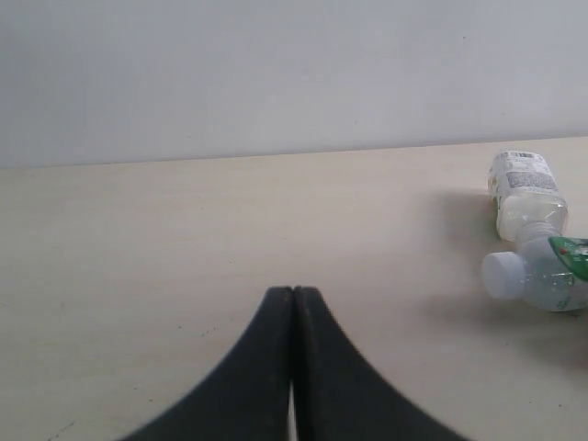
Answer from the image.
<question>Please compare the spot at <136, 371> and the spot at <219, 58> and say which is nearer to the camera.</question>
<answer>Of the spot at <136, 371> and the spot at <219, 58>, the one in front from the camera's view is the spot at <136, 371>.</answer>
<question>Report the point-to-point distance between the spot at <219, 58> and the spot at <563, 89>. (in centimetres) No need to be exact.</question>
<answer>The distance from the spot at <219, 58> to the spot at <563, 89> is 55 cm.</answer>
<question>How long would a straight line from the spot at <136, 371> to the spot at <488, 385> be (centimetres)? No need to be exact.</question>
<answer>In the real scene, the spot at <136, 371> and the spot at <488, 385> are separated by 26 cm, point to point.</answer>
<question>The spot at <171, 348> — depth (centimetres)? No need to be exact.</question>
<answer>Along the camera's viewing axis, the spot at <171, 348> is 37 cm out.</answer>
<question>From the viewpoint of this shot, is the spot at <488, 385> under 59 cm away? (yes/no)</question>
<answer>Yes</answer>
